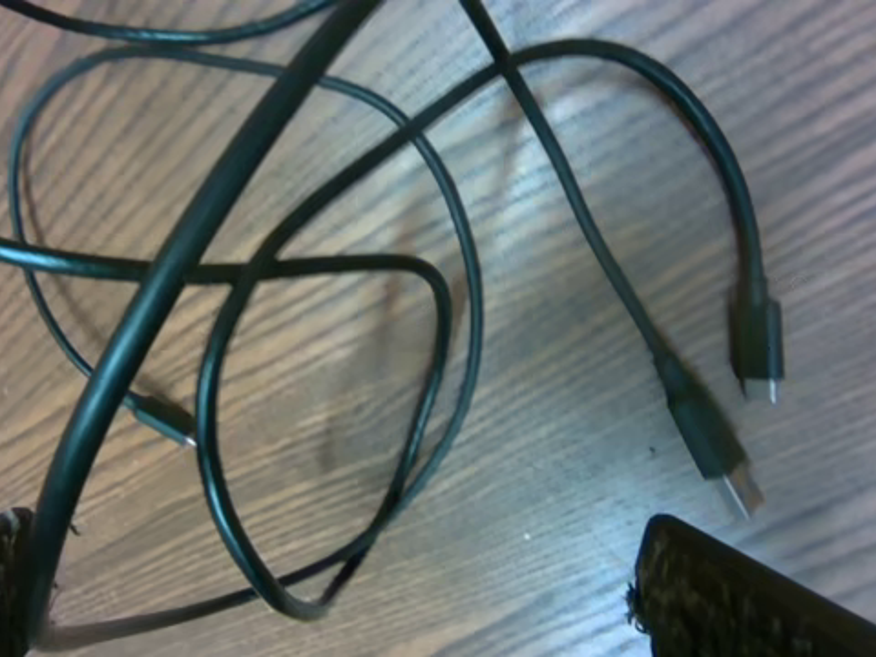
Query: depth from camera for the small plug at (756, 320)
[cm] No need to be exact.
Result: Roughly 17 cm.
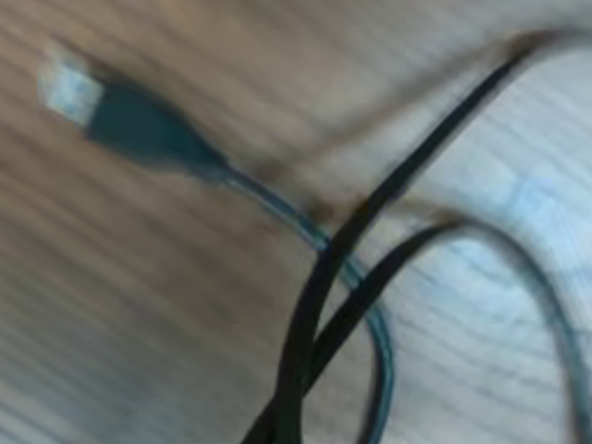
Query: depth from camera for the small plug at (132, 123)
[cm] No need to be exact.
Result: Roughly 19 cm.
